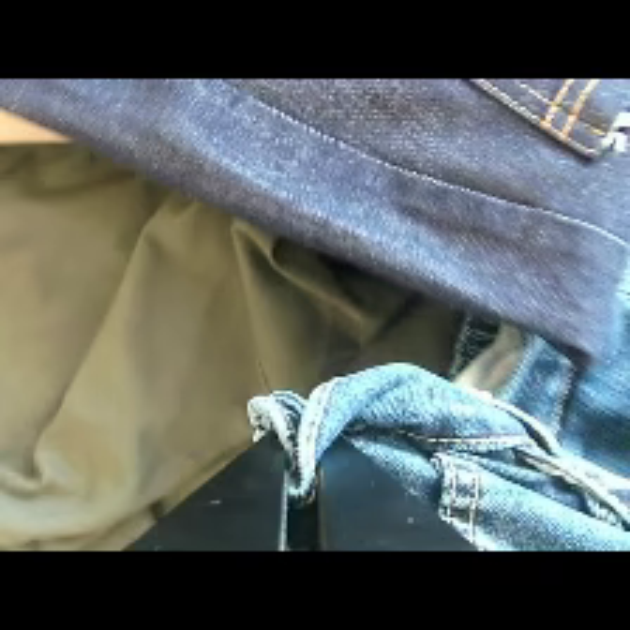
pixel [52, 170] depth (from camera): 30cm
pixel [111, 232] z-depth: 30cm
distance pixel [111, 232] to pixel [52, 170]: 4cm
